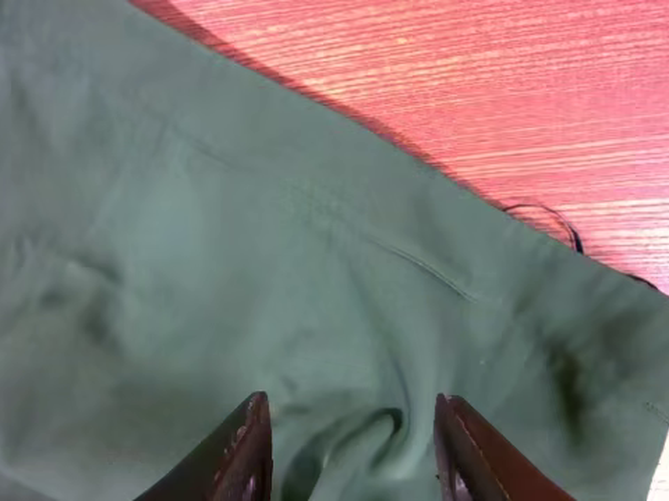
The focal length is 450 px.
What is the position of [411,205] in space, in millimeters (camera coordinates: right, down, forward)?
(35, -21, 203)

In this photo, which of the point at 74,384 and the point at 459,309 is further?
the point at 74,384

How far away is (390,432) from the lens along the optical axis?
0.694 feet

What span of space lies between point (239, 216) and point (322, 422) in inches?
4.21

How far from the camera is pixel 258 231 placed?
0.715 feet

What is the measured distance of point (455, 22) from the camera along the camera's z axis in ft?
0.640

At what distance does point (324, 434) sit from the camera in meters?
0.219

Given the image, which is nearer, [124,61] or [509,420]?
[509,420]

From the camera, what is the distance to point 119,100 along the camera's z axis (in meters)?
0.227

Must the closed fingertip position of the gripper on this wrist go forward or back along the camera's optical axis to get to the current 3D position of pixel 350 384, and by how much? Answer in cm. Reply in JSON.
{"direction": "forward", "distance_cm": 12.0}

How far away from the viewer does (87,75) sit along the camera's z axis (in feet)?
0.752

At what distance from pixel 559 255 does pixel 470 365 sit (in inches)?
2.51

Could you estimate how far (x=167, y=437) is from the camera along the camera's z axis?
236mm

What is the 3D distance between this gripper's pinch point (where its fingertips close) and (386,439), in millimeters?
131

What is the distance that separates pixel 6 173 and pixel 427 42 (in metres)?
0.220

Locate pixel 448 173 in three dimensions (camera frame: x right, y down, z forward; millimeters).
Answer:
(52, -35, 201)

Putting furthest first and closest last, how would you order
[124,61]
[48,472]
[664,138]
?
[48,472] > [124,61] > [664,138]

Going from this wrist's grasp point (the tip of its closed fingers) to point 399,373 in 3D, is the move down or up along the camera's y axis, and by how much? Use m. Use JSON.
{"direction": "down", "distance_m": 0.023}

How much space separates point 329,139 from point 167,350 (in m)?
0.131

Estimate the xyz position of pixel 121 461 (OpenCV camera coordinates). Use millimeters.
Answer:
(-110, 110, 242)

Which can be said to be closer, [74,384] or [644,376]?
[644,376]

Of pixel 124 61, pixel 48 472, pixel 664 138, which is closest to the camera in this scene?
pixel 664 138

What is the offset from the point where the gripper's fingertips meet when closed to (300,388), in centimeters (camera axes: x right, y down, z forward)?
(-2.2, 3.2, 12.5)

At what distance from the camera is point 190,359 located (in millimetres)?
229

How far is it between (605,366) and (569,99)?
0.120m

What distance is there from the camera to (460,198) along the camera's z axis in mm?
200

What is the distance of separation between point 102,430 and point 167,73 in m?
0.185
